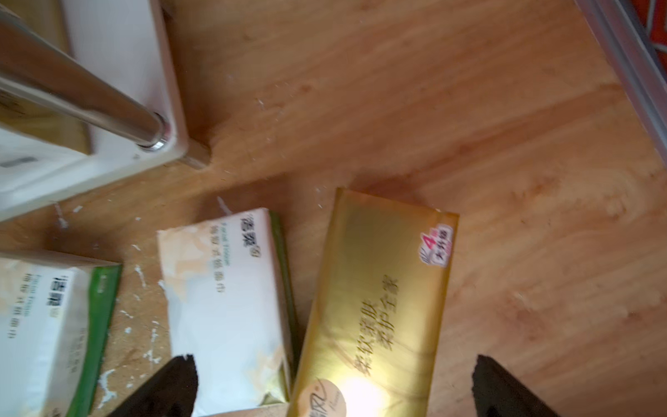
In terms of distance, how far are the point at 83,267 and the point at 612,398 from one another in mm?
446

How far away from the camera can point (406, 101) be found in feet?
0.891

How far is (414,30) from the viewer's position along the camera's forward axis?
11.06 inches

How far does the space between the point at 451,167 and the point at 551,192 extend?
8.8cm

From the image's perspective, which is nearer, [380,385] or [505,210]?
[380,385]

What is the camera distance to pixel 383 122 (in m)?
0.271

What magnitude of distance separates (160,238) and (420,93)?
260mm

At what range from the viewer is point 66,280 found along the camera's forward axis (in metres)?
0.230

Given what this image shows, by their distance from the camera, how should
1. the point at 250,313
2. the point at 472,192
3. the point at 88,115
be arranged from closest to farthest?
the point at 88,115 < the point at 250,313 < the point at 472,192

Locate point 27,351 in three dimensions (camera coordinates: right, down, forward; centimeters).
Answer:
(-24.2, 10.6, 22.3)

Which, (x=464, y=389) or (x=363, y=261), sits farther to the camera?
(x=464, y=389)

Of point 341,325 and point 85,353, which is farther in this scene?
point 85,353

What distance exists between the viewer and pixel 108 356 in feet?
0.890

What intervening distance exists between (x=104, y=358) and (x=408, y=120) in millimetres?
364

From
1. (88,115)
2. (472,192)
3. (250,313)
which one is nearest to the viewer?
(88,115)

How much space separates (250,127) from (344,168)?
0.103 m

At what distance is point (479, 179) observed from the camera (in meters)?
0.254

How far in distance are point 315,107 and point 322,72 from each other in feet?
0.115

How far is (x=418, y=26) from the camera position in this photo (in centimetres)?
28.1

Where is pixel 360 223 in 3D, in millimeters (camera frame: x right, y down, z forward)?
(19, 10, 191)

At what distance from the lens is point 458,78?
26.9cm

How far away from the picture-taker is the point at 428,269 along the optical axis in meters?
0.180

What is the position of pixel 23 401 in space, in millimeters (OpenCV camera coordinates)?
(-243, 141, 220)
